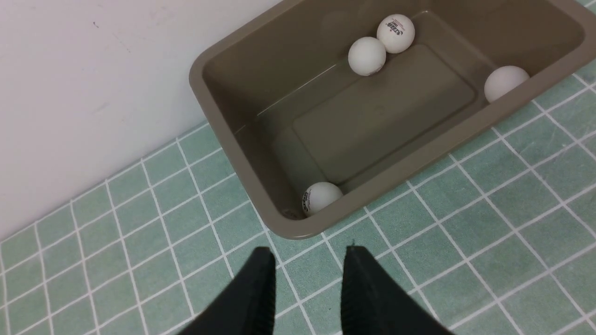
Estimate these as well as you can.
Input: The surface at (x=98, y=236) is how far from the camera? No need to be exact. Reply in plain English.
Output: 18 inches from the camera.
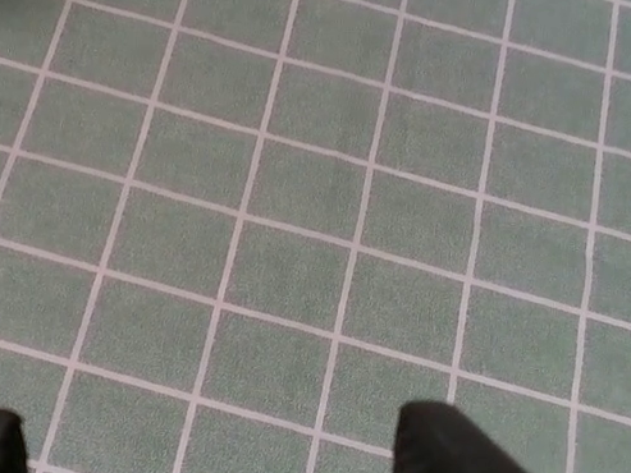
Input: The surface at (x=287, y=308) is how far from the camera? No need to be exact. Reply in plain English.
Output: 18 inches from the camera.
